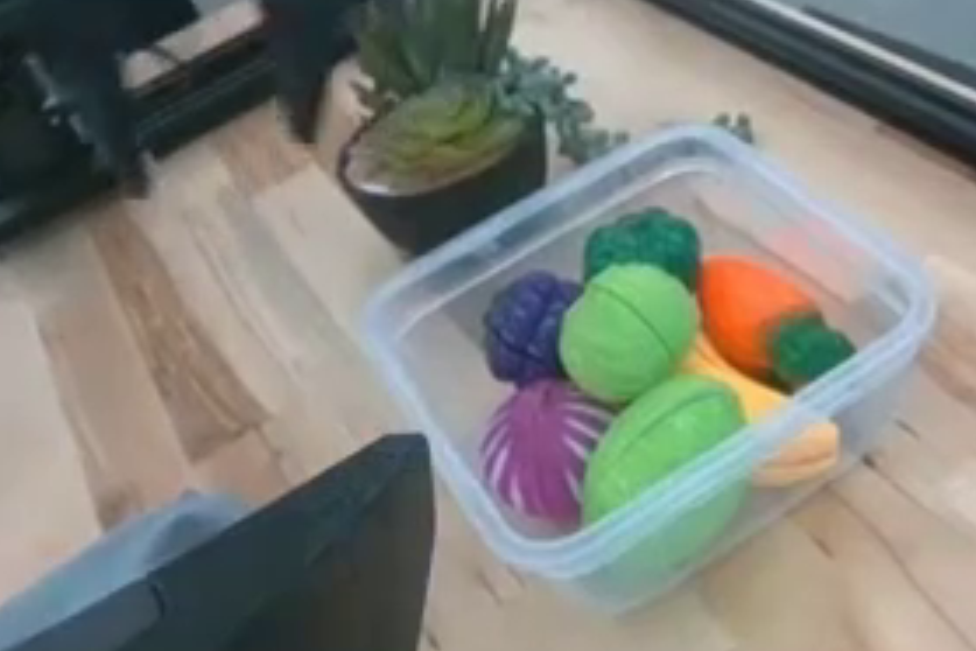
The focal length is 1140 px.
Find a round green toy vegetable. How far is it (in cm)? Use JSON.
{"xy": [652, 236], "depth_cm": 45.6}
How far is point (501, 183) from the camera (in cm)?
52.3
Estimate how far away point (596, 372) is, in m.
0.395
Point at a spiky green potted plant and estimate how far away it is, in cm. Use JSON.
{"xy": [442, 162], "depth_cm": 50.9}
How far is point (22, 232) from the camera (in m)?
0.689
